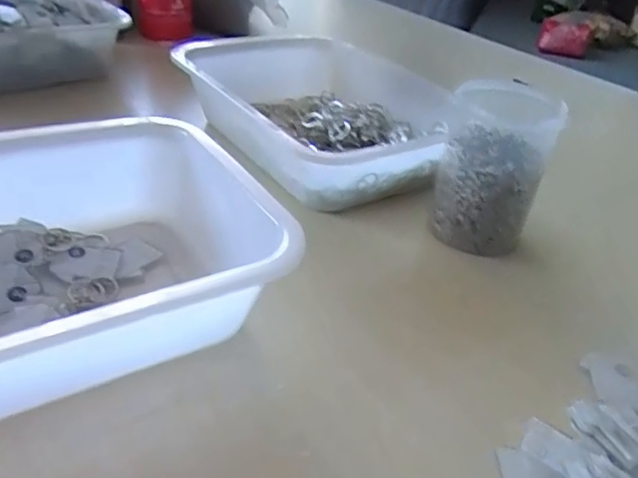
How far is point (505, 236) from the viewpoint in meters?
0.535

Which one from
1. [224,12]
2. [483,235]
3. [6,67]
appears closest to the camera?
[483,235]

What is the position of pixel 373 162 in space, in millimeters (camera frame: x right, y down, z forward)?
(50, -69, 521)

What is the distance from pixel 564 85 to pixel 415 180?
54.4 cm

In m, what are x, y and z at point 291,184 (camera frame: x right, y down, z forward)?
(-0.028, -0.054, 0.566)

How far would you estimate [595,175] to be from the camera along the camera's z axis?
0.893 metres

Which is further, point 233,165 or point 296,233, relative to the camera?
point 233,165

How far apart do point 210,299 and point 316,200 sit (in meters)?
0.247

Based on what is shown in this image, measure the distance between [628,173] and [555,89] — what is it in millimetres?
206

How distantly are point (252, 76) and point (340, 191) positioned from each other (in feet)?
0.955

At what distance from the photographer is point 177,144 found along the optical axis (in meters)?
0.499

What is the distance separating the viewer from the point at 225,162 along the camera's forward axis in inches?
19.60

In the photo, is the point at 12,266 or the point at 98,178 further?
the point at 98,178

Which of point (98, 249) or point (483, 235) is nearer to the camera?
point (98, 249)

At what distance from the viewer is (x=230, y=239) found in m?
0.497

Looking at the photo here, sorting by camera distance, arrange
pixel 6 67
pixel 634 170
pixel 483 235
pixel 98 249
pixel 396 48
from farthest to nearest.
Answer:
pixel 396 48 → pixel 634 170 → pixel 6 67 → pixel 483 235 → pixel 98 249

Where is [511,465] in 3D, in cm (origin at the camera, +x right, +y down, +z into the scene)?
(11.5, 13.5, 34.3)

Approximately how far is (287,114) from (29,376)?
504 mm

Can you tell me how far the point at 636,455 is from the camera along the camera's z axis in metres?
0.340

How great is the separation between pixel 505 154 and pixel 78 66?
0.559 meters

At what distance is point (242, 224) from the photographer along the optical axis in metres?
0.503

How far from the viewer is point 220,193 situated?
50.5 cm

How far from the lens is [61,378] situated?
327 millimetres
